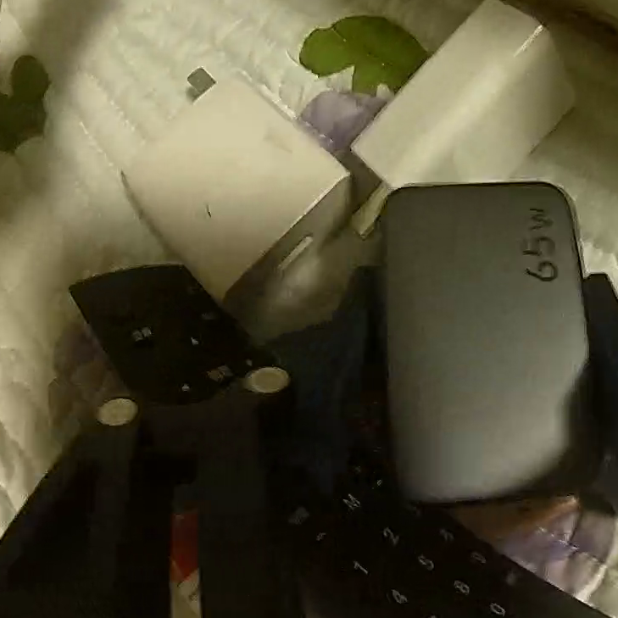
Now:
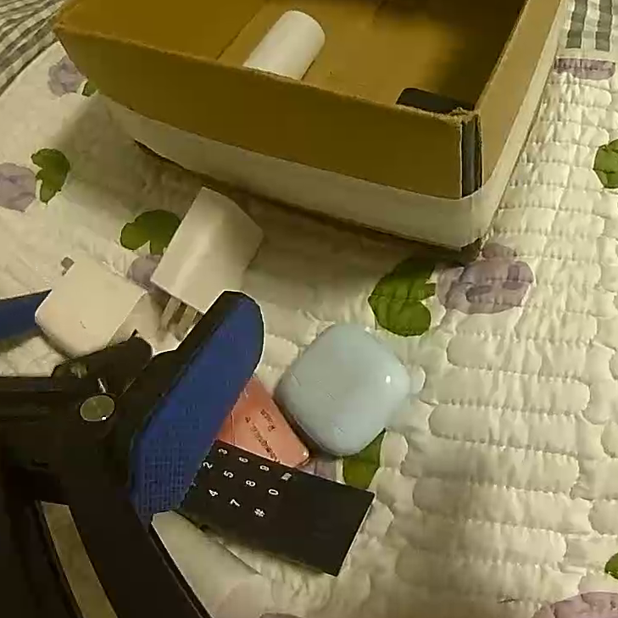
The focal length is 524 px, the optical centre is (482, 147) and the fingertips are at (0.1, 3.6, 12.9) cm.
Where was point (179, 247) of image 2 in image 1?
[428, 94]
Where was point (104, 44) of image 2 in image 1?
out of view
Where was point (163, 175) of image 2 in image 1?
out of view
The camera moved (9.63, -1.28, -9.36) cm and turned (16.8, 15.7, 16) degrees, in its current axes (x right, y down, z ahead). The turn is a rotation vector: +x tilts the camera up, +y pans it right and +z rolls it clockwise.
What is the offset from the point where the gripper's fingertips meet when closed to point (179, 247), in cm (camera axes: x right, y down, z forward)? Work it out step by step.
Match in image 1: (428, 94)
Lens distortion: too large to triangulate
Depth: about 20.5 cm
Right of the camera: about -13.7 cm
Down from the camera: about 4.5 cm
Offset = (right, down, depth) - fingertips = (-13.7, 4.5, 20.5) - (0.1, 3.6, 12.9) = (-13.8, 0.9, 7.6) cm
Would closing now pinch that exact spot? no
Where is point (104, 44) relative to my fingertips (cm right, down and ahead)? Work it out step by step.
Match in image 1: out of view, so can't triangulate
Depth: about 18.3 cm
Right of the camera: about -16.6 cm
Down from the camera: about -4.5 cm
Offset = (right, down, depth) - fingertips = (-16.6, -4.5, 18.3) - (0.1, 3.6, 12.9) = (-16.7, -8.1, 5.4) cm
Would closing now pinch that exact spot? no
